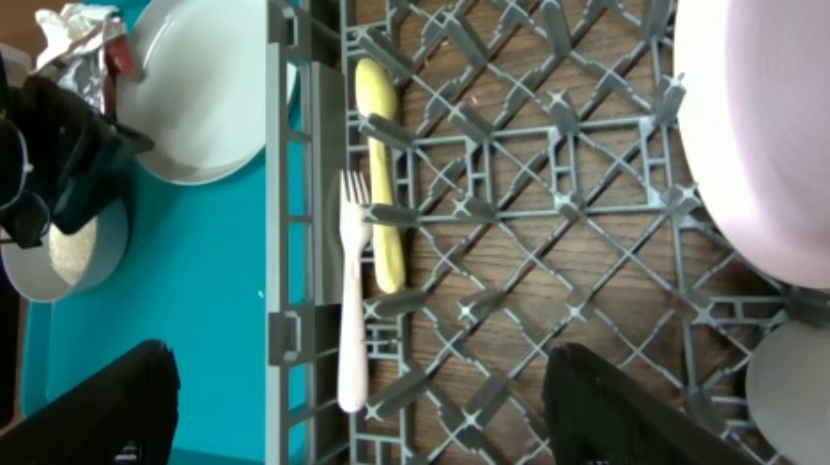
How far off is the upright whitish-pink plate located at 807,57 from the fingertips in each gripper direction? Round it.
right 19 centimeters, up 1 centimeter, forward 17 centimeters

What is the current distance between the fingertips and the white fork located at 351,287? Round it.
29 centimeters

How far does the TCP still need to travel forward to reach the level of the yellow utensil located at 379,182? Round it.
27 centimeters

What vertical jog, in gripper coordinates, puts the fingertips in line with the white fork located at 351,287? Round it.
down 16 centimeters

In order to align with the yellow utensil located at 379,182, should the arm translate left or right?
right

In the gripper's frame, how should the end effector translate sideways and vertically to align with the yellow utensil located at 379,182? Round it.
right 1 centimeter, down 10 centimeters

